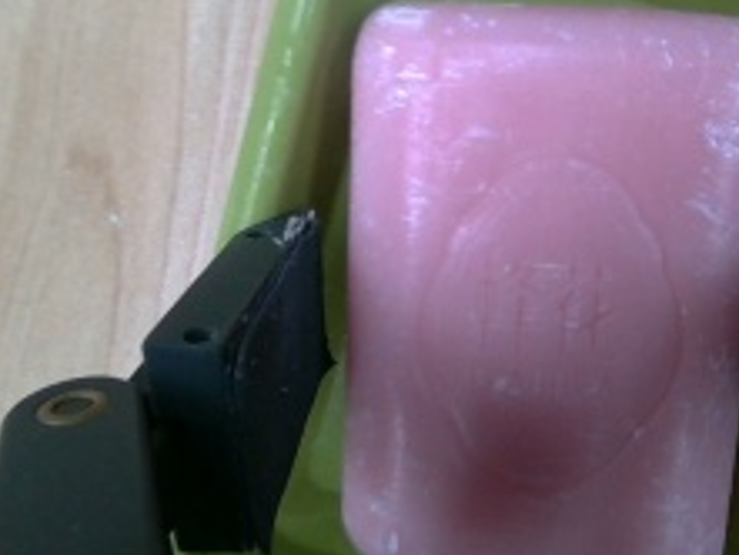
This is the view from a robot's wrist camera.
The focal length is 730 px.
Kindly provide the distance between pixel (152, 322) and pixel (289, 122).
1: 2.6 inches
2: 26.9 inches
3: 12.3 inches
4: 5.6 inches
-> 1
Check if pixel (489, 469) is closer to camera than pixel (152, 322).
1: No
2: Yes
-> 2
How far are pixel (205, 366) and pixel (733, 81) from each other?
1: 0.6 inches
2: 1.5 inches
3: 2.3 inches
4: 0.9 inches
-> 3
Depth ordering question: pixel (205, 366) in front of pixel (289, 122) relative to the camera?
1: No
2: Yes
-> 2
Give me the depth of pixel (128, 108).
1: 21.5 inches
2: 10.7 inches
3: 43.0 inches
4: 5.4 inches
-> 4
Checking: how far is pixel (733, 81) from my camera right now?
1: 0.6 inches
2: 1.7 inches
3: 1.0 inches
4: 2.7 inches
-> 4
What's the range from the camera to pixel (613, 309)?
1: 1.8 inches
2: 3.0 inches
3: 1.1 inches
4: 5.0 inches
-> 2
